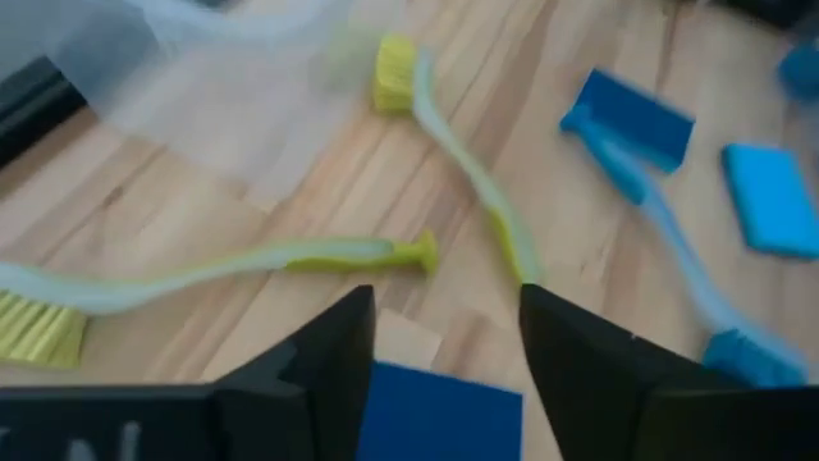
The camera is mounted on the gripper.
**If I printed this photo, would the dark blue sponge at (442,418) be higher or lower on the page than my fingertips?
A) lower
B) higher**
A

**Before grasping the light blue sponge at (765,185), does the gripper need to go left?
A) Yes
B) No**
B

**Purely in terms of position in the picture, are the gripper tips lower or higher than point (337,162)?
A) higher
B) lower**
B

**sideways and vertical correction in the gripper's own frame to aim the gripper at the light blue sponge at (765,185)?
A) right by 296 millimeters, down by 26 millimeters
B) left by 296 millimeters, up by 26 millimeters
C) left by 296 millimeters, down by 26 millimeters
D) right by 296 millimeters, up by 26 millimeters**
A

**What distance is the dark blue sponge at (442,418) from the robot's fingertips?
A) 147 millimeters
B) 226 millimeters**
A

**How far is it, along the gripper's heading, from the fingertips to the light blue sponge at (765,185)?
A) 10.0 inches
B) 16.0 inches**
A

